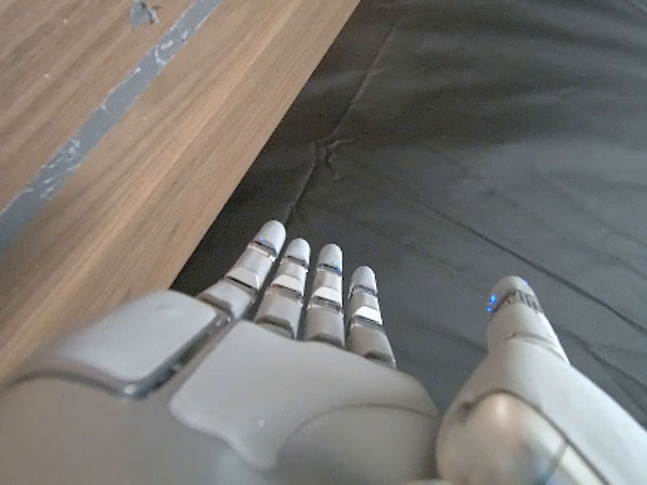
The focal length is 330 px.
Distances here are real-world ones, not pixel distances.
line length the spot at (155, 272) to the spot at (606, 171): 83.9 centimetres.
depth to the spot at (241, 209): 51.4 centimetres.
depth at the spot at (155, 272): 38.7 centimetres.
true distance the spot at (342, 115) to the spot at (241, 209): 24.5 centimetres.
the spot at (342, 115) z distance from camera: 60.6 centimetres.
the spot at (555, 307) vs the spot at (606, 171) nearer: The spot at (555, 307).
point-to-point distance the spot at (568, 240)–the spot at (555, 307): 13.1 centimetres.
